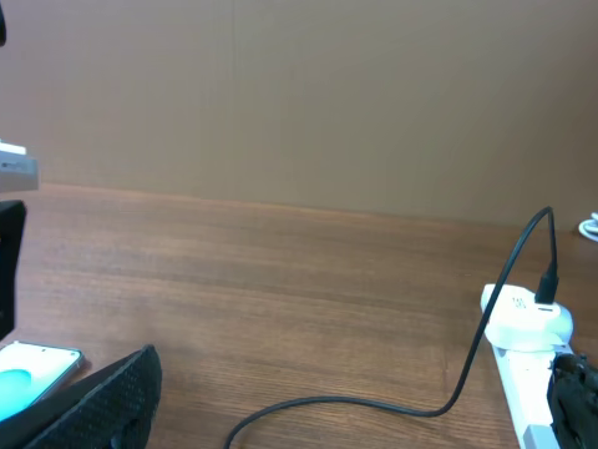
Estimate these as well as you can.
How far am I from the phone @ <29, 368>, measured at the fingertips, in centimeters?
34.1 cm

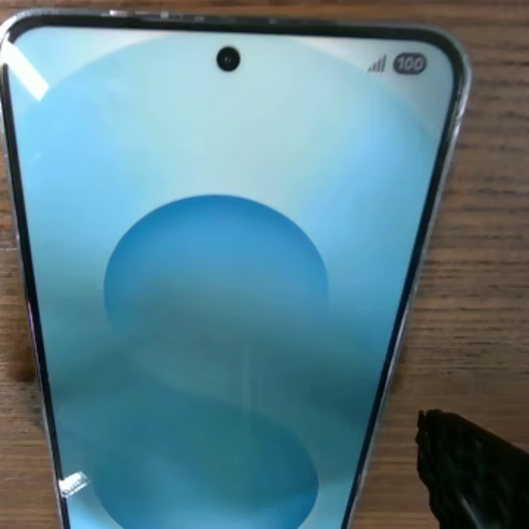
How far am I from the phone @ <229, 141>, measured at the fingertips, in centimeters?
5.7 cm

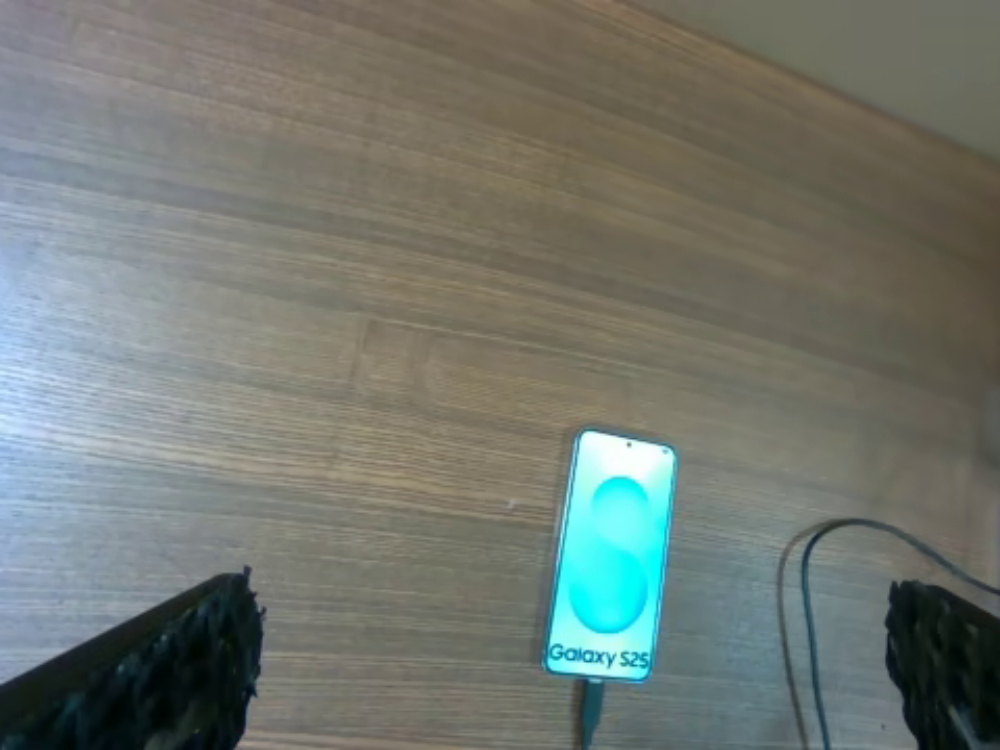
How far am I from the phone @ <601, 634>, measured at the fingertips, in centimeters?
33.2 cm

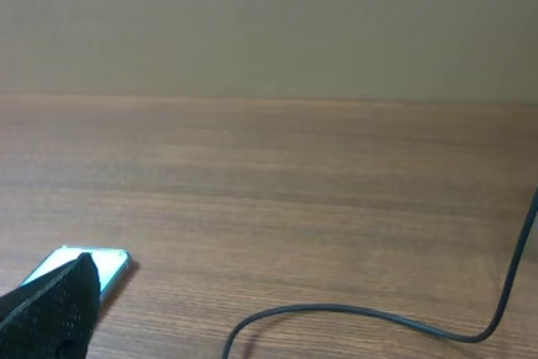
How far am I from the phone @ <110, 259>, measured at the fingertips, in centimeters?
33.1 cm

